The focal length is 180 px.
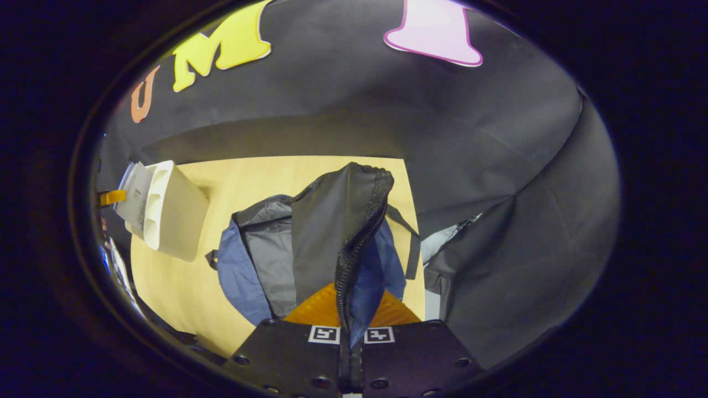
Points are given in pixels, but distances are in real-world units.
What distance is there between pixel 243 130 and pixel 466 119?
1.845 ft

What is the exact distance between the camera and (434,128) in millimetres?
360

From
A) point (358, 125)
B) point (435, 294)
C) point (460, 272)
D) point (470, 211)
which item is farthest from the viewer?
point (435, 294)

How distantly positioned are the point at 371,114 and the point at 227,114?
36.0 cm

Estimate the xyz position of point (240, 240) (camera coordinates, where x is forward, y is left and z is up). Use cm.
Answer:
(35.2, 24.3, -6.2)

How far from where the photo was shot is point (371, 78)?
0.243 m

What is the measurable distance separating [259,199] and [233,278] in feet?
0.823

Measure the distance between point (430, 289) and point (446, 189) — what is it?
0.910 meters

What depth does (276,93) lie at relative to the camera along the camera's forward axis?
276 millimetres

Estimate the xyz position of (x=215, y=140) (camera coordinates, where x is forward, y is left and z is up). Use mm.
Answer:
(399, 410, 265)

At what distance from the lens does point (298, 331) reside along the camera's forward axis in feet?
0.219

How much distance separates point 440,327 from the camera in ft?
0.215

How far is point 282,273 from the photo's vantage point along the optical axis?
35.9cm

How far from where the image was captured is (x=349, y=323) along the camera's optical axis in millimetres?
77

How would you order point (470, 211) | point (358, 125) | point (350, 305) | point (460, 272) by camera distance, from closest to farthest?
point (350, 305)
point (358, 125)
point (470, 211)
point (460, 272)

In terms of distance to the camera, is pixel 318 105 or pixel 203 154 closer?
pixel 318 105

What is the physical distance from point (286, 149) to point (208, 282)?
1.623ft

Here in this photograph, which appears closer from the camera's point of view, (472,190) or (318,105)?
(318,105)

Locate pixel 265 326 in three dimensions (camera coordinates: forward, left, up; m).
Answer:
(0.066, 0.042, -0.062)

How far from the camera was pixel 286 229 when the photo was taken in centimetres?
40.3

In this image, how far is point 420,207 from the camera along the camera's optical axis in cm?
73.4

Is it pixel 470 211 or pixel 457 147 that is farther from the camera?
pixel 470 211

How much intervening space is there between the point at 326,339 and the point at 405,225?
42.4 cm
